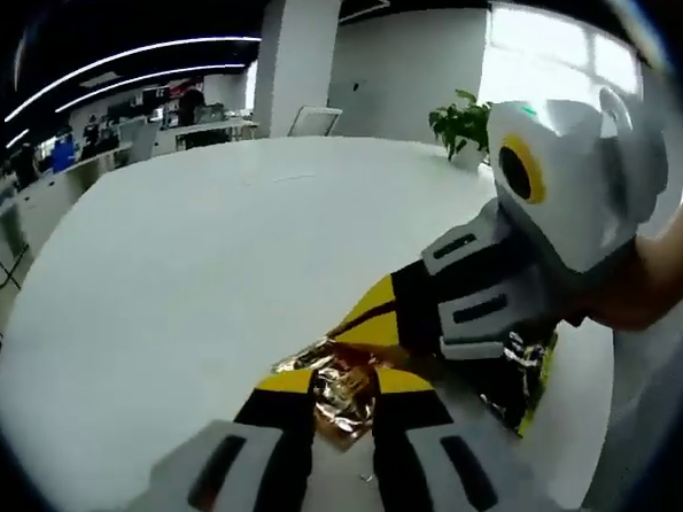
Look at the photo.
Operator: Camera distance of the spot at pixel (351, 70)? Use a full sentence.
Robot: The scene depth at the spot at pixel (351, 70) is 2.7 meters.
Operator: In this picture, how far from the camera is the spot at pixel (315, 188)? Use a full sentence.
Robot: The z-distance from the camera to the spot at pixel (315, 188) is 0.4 meters.
Operator: the depth at the spot at pixel (361, 98)? Use a full sentence.
Robot: Along the camera's viewing axis, the spot at pixel (361, 98) is 2.8 meters out.
Operator: How far is the spot at pixel (315, 51) beyond the spot at pixel (155, 214) as seen from the camera? Use a full sentence.
Robot: Measured from the camera, the spot at pixel (315, 51) sits behind the spot at pixel (155, 214) by 1.8 meters.
Operator: How far are the spot at pixel (419, 95) and the spot at pixel (300, 238) from each other? Use a full sentence.
Robot: The estimated distance from the spot at pixel (300, 238) to the spot at pixel (419, 95) is 2.8 meters.
Operator: Tell me the distance between the camera and the spot at pixel (419, 95). Use a full sentence.
Robot: The spot at pixel (419, 95) has a depth from the camera of 2.2 meters.
